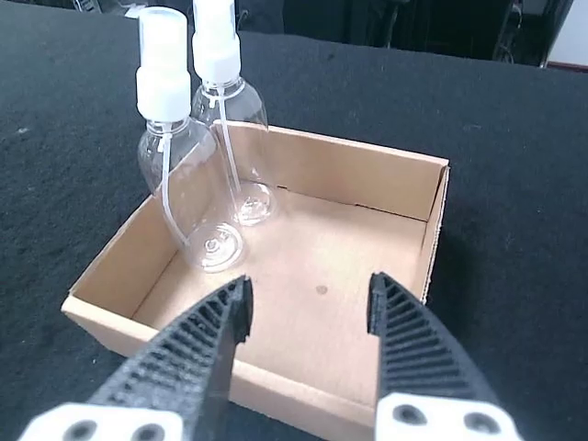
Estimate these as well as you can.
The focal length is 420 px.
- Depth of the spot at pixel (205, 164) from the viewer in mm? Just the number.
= 205
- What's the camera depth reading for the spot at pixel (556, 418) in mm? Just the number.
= 190
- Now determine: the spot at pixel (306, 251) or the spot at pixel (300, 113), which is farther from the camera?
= spot at pixel (300, 113)
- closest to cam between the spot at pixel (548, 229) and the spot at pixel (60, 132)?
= spot at pixel (548, 229)
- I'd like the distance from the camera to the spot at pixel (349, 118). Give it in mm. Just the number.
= 337
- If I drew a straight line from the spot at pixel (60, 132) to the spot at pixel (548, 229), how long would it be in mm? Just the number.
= 371
